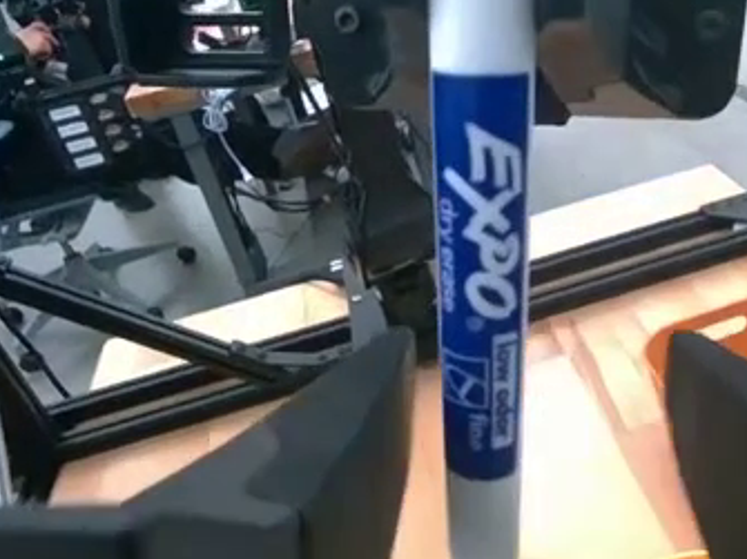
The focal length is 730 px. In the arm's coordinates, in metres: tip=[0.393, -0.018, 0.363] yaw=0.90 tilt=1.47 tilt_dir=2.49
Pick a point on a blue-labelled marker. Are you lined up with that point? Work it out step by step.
Blue-labelled marker: at (478, 255)
Going straight down, the gripper lands at: (542, 372)
Offset right in the picture: about -0.006 m
Offset up in the picture: about -0.006 m (measured parallel to the ground, though from here the point appears above the landing spot)
Picture right, in the arm's axes = (cos(yaw), sin(yaw)) = (cos(0.90), sin(0.90)) = (0.622, 0.783)
Picture up, in the arm's axes = (-sin(yaw), cos(yaw)) = (-0.783, 0.622)
Move = offset right * picture right + offset up * picture up = -0.006 * (0.622, 0.783) + (-0.006) * (-0.783, 0.622) = (0.001, -0.008) m
Target = tip + move = (0.393, -0.018) + (0.001, -0.008) = (0.394, -0.026) m
Distance to move = sqrt(0.001^2 + (-0.008)^2) = 0.008 m
Lined up (within 0.02 m)? 0.008 < 0.02, so yes
